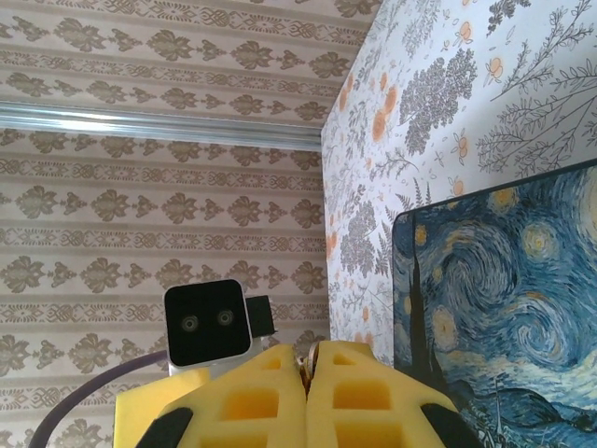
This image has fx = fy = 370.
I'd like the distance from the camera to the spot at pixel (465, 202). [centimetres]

The camera is 17.6 centimetres from the spot at pixel (465, 202).

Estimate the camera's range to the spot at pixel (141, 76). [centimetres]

Close to 66.5 centimetres.

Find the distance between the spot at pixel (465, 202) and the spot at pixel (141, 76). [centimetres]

That's roughly 66.8 centimetres.

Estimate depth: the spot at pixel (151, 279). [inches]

Somewhere near 28.0 inches.

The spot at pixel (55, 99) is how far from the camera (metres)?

Estimated at 0.718 metres.

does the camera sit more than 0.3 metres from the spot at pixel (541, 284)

no

